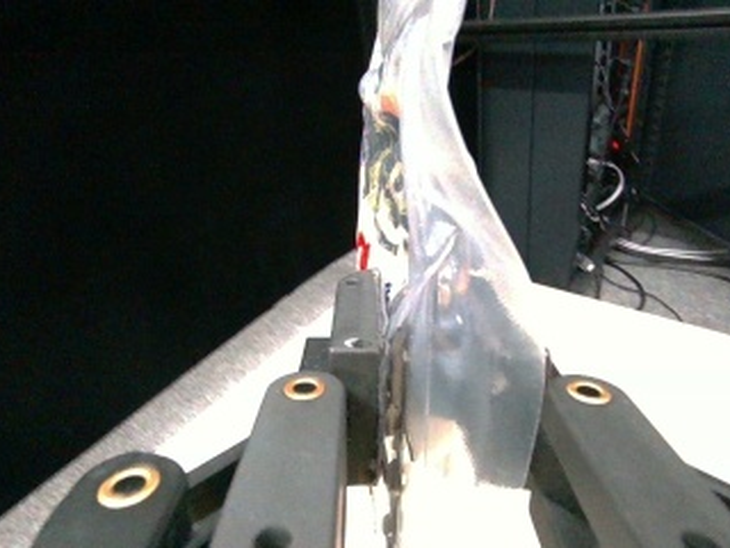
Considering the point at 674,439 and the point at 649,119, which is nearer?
the point at 674,439

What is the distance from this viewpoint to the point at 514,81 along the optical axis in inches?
43.14

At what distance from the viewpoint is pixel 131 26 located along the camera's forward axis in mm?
665

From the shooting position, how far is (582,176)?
1.168 m

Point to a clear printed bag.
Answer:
[432, 309]

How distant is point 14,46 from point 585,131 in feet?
3.391

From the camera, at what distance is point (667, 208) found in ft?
5.039

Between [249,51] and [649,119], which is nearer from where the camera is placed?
[249,51]

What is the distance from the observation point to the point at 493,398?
2.64 inches

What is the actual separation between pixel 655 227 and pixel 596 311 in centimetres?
147.8

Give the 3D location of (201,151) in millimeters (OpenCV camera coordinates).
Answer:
(-256, -192, 778)

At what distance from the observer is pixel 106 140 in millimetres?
668

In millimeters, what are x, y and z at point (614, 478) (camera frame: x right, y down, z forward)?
(28, 23, 55)

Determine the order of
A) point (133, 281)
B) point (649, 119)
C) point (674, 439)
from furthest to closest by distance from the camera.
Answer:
1. point (649, 119)
2. point (133, 281)
3. point (674, 439)

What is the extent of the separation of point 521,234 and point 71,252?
1045 millimetres

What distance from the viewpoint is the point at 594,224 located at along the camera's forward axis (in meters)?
1.416

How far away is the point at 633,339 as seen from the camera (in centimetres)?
36.2

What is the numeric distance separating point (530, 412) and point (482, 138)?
1231 mm
